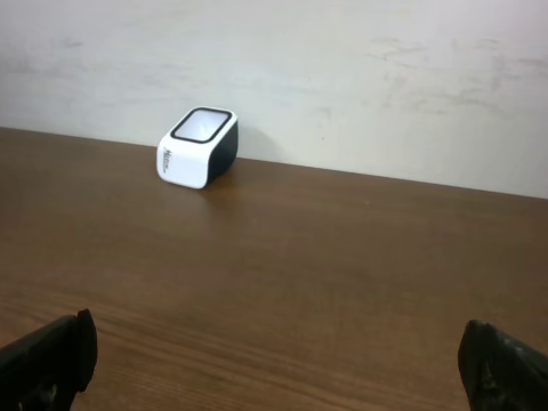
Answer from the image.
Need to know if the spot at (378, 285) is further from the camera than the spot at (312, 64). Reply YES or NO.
NO
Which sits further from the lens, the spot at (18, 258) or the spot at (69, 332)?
The spot at (18, 258)
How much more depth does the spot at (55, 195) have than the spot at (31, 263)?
13.0 cm
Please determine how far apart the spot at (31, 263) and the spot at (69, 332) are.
36.4 cm
